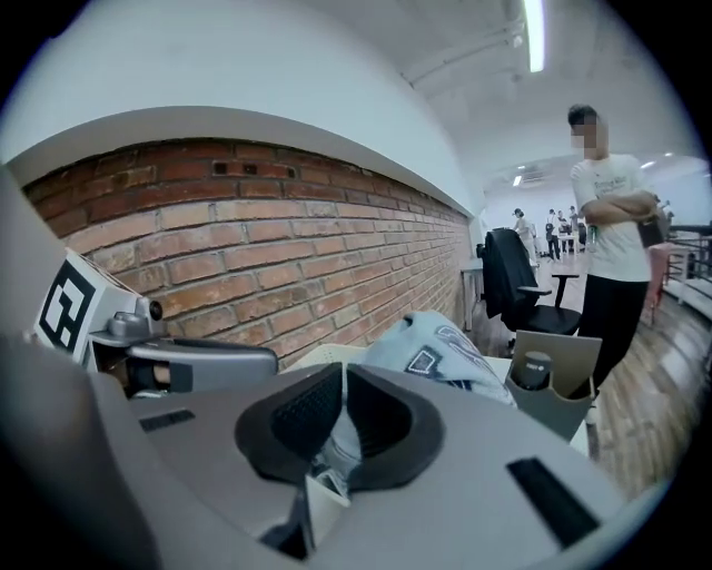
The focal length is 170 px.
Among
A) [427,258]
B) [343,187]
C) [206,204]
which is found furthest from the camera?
[427,258]

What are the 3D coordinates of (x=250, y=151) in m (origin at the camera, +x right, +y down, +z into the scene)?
(-0.266, -0.346, 0.332)

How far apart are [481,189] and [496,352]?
8.358 ft

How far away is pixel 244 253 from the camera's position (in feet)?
1.115

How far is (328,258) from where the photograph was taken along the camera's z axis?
1.635ft

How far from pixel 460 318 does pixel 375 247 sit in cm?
149.4

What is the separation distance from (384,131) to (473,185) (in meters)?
2.761

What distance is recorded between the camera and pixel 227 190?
0.307 meters

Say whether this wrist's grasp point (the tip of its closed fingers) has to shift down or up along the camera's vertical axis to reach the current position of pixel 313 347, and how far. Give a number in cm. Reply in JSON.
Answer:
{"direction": "down", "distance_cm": 12.6}

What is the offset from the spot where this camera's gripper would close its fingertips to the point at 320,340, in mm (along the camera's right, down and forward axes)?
(-84, 108, 359)

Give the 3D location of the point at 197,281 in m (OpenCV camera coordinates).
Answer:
(-0.316, -0.006, 0.270)

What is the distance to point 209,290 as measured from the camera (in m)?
0.287

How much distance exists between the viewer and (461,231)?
1.865m

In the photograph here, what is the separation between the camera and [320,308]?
47.1 cm

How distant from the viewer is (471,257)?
7.373 ft

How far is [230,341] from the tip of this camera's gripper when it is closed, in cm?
33.6

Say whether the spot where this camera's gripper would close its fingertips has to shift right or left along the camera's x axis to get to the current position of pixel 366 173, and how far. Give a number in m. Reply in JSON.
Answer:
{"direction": "right", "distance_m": 0.067}

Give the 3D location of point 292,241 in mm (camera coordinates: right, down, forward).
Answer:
(-160, -114, 424)

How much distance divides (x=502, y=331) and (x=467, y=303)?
53.1 centimetres

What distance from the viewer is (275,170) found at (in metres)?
0.384

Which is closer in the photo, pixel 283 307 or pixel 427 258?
pixel 283 307

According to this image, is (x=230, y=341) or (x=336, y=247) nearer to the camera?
(x=230, y=341)

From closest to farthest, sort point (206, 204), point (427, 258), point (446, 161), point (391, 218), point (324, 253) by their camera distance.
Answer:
point (206, 204) → point (324, 253) → point (391, 218) → point (427, 258) → point (446, 161)

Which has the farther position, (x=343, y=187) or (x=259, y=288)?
(x=343, y=187)

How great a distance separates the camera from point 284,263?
40.9 cm

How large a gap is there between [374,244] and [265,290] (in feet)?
1.436

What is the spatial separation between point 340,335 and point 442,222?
4.358 feet
